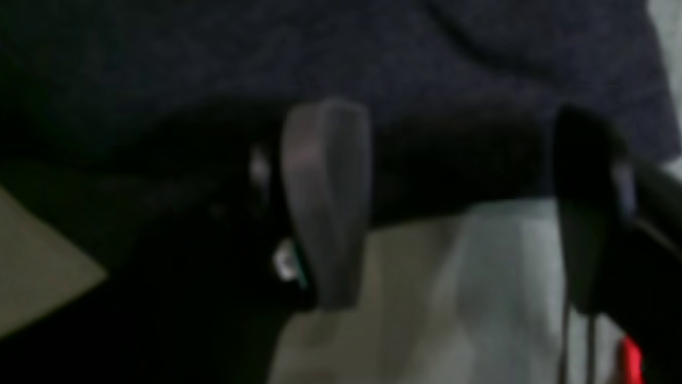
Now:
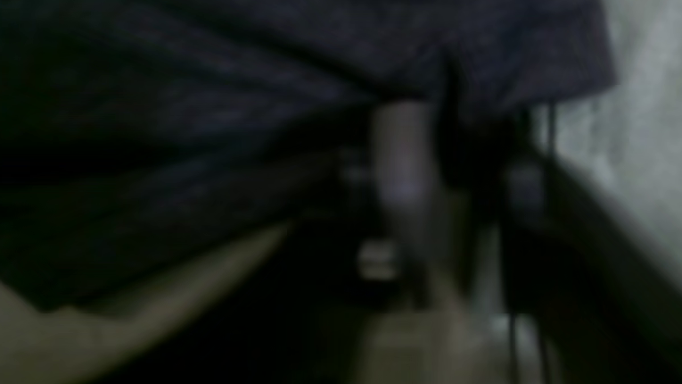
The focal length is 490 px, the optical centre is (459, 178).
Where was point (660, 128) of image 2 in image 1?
out of view
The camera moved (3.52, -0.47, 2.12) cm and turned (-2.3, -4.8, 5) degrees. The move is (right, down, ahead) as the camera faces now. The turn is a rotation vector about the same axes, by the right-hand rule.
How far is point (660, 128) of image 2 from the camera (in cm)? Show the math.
In image 1: out of view, so can't triangulate
Depth by eye ≈ 11.8 cm
